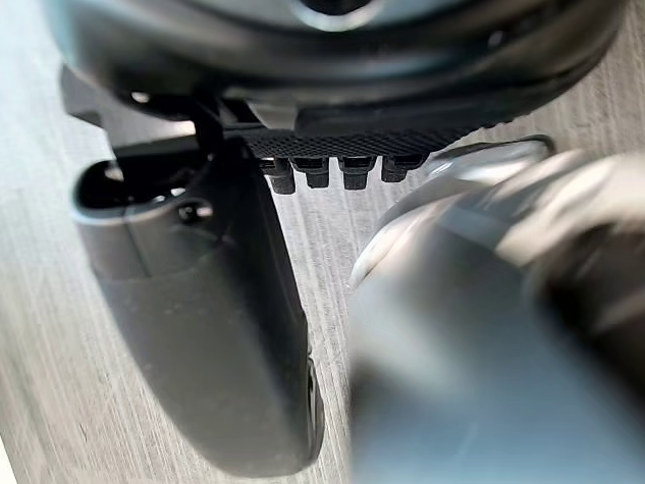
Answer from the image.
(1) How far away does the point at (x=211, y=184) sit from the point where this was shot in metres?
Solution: 0.049 metres
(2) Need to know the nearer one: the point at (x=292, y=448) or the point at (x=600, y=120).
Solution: The point at (x=292, y=448)
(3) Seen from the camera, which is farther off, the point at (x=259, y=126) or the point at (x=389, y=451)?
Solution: The point at (x=389, y=451)
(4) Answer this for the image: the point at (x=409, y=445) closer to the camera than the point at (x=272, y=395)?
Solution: No
